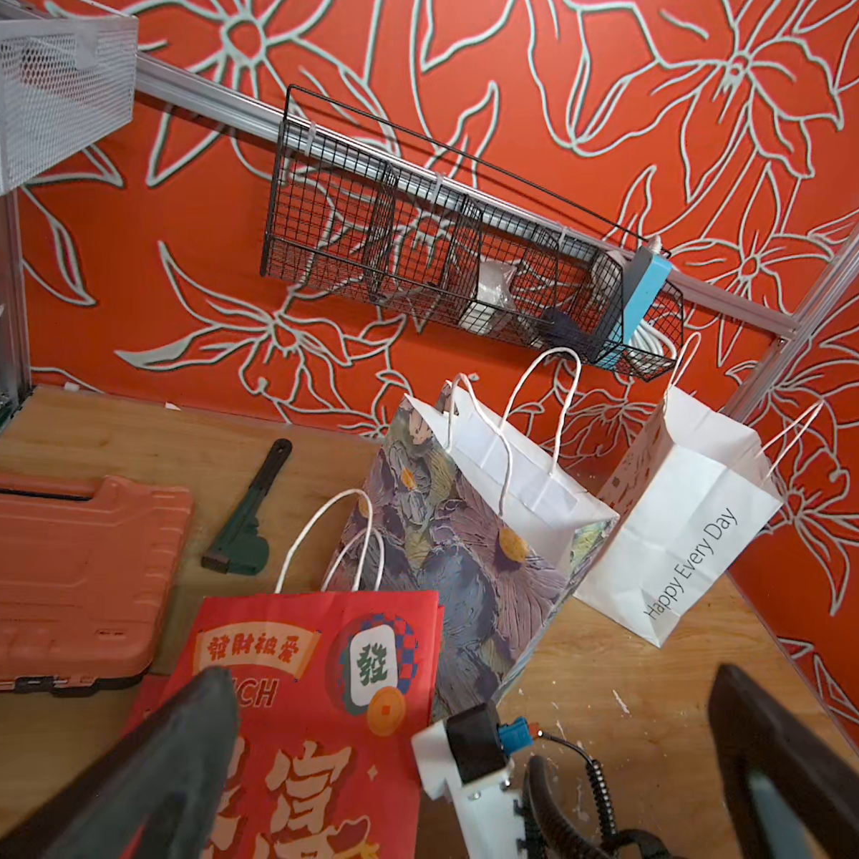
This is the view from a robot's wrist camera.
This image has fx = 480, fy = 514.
Operator: Left or right: where is the red bag at (329, 660) relative to the jaws?
Robot: Left.
Operator: In gripper-forward terms, how far away is the red bag at (329, 660) from the tips, in centimeters?
Robot: 17.1 cm.
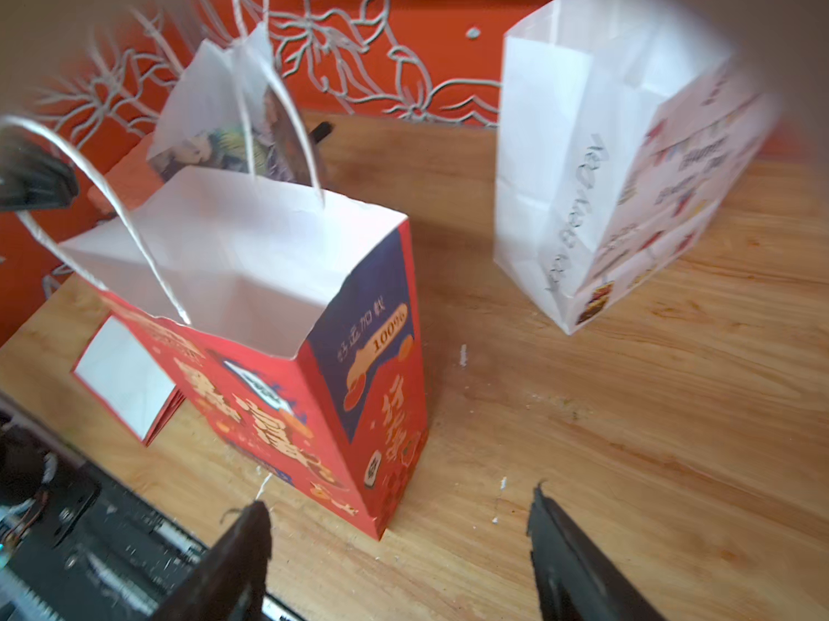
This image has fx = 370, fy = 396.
Operator: Left or right: where is the bag at (638, 118) relative to the jaws?
Robot: Right.
Operator: In gripper-forward terms, how far away is the bag at (638, 118) from the tips, in centimeters?
Robot: 20.7 cm.
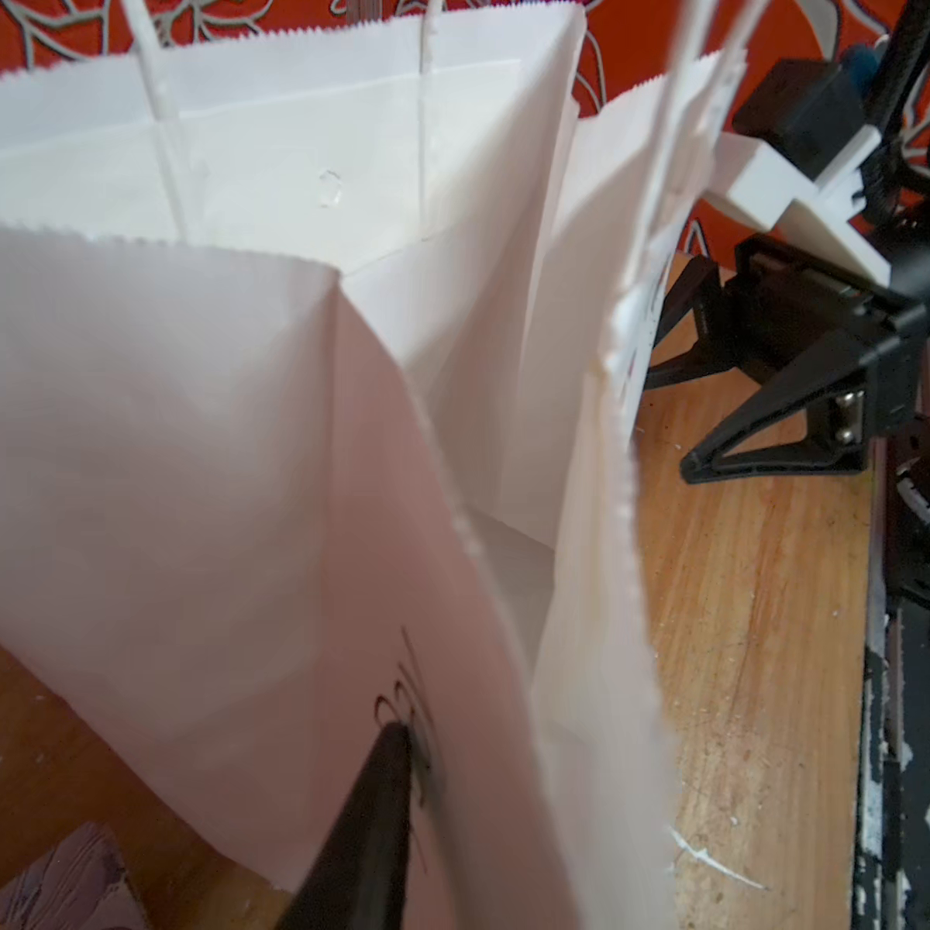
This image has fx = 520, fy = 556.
Operator: Left or right: where is the bag at (139, 340) relative to the jaws?
Robot: Left.
Operator: In gripper-forward terms, how far away is the bag at (139, 340) from the tips, in centimeters?
Robot: 1.1 cm.
